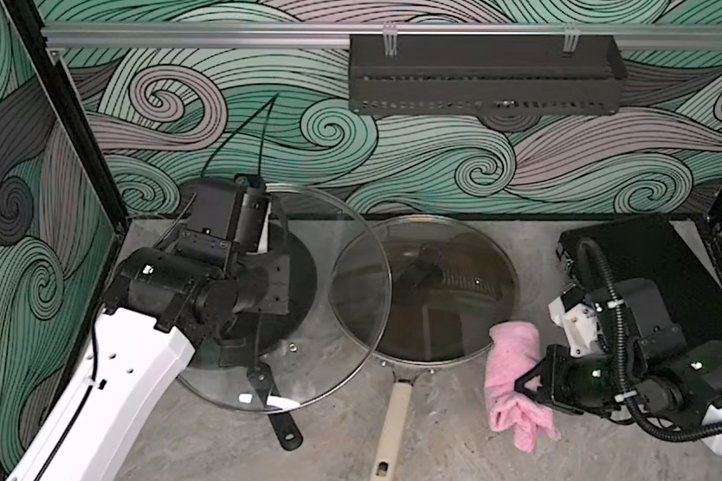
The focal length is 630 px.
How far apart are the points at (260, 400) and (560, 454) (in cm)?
44.3
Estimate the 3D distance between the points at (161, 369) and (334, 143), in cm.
75.5
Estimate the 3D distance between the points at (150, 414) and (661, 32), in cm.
91.0
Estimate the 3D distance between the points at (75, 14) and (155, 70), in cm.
13.6
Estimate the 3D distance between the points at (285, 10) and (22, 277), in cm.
57.3
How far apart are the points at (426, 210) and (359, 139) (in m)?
0.212
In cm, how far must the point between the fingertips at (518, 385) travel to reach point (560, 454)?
20.0
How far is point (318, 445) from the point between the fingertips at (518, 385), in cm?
32.4
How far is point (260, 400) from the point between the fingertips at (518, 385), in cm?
35.5
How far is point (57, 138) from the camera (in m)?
1.067
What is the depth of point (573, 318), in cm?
74.7
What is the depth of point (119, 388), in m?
0.449
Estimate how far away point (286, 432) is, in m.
0.826
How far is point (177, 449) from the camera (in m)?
0.934
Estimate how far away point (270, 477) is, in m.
0.908
